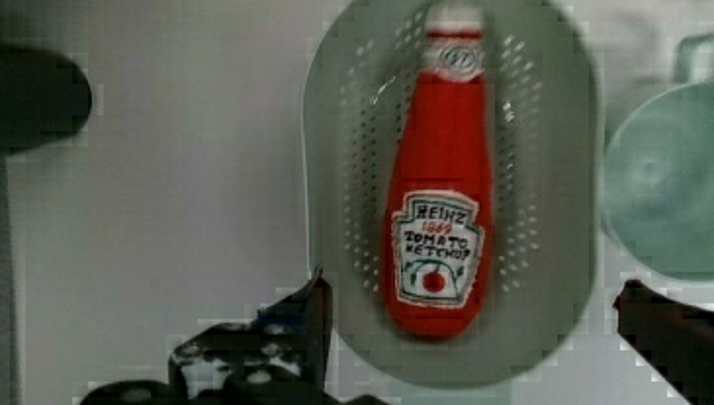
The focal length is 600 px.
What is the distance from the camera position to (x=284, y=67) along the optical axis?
1.367ft

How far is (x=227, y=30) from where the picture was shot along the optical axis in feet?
1.372

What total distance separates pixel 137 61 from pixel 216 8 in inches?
2.58

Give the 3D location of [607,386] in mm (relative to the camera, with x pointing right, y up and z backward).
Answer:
(167, -122, -407)

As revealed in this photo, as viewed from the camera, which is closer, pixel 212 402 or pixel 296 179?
pixel 212 402

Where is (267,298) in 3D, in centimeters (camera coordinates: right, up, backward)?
(-6.0, -6.4, -40.3)

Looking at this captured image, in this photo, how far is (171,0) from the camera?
418 millimetres

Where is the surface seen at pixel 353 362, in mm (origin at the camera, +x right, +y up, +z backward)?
(-3, -106, -403)

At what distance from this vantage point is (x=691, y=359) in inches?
5.39

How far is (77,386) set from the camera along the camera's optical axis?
396 mm

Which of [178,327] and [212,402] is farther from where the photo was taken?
[178,327]

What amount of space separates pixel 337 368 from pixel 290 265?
0.246ft

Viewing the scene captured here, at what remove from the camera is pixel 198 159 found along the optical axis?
1.370 feet

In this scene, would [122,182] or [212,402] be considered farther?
[122,182]

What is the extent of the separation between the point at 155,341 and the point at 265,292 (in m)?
0.078

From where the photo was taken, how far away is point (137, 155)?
0.416m

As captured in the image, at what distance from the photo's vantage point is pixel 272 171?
0.415m

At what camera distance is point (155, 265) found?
407 mm

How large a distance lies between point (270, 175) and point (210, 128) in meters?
0.054

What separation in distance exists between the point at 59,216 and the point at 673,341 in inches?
14.93

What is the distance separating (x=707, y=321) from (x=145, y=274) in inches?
13.74
